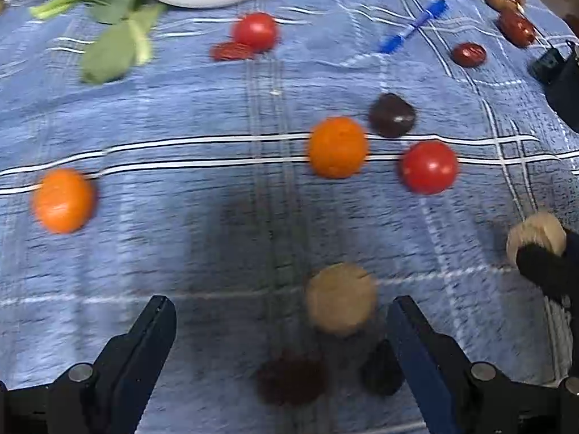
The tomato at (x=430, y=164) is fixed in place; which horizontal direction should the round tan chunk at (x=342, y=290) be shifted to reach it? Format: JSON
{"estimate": "right"}
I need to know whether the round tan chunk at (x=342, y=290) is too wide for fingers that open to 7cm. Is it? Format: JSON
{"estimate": false}
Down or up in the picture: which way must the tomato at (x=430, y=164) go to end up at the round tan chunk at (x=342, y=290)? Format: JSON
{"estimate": "down"}
